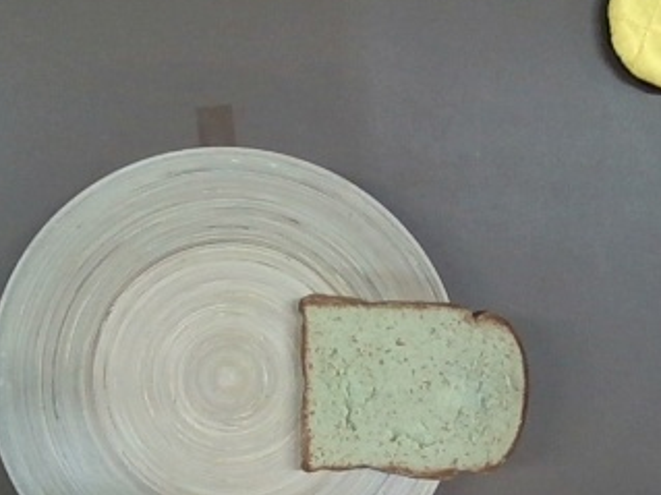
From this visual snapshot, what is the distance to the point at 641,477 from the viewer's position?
1.835 feet

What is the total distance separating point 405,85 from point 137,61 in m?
0.178

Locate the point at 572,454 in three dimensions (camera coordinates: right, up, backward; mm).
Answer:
(172, -147, -557)

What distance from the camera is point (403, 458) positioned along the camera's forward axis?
49.8cm

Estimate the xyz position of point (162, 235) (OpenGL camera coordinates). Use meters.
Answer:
(-0.109, 0.007, -0.523)

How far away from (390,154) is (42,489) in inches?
12.53

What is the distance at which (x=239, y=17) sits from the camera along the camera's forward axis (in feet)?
1.800

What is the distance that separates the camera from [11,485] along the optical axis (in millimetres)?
535

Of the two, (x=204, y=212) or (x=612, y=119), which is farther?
(x=612, y=119)

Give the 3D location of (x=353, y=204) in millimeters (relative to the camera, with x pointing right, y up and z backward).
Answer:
(14, 26, -513)

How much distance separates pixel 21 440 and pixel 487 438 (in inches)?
11.63

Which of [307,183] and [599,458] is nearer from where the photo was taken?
[307,183]

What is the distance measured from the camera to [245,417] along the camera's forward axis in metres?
0.537

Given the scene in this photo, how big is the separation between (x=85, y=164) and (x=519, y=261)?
301mm

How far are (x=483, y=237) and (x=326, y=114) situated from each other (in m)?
0.135

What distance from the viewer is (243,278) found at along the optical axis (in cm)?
53.5

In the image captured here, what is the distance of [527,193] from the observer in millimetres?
559

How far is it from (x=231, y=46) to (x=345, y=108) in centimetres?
8.5

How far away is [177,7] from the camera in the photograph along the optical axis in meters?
0.546

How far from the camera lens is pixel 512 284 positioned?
0.558 m
